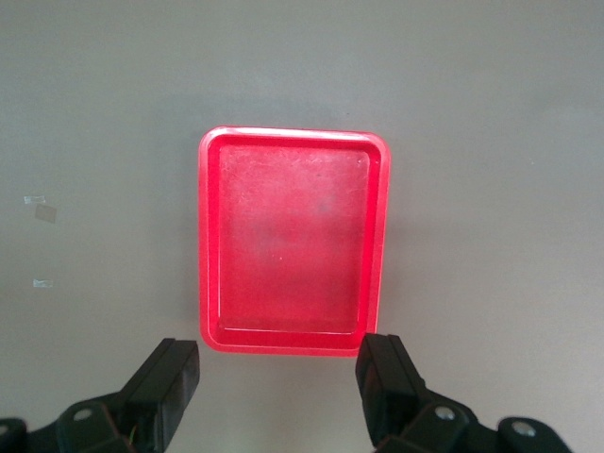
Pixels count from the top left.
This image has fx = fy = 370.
Distance of the red tray located at x=209, y=236 relative to the spot at pixel x=426, y=29? Tell me briefly.
Answer: It comes to 16.5 in.
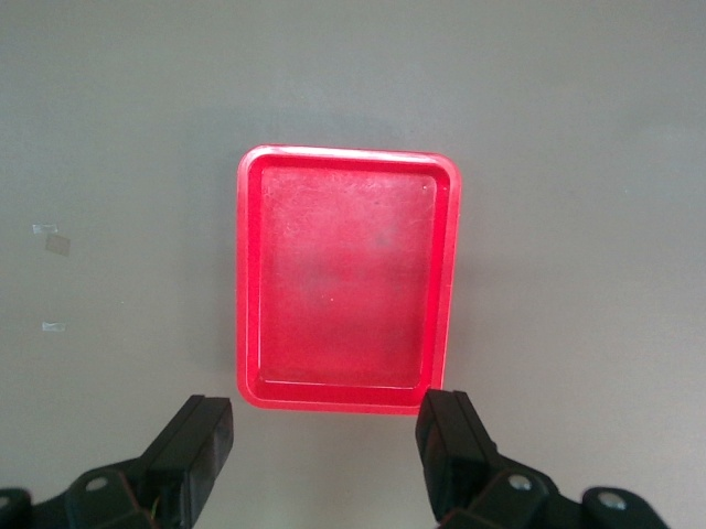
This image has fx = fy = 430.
Distance of the spot at pixel x=257, y=140 relative to the red tray located at x=248, y=274? Tell me briefly.
Answer: It comes to 6.5 in.
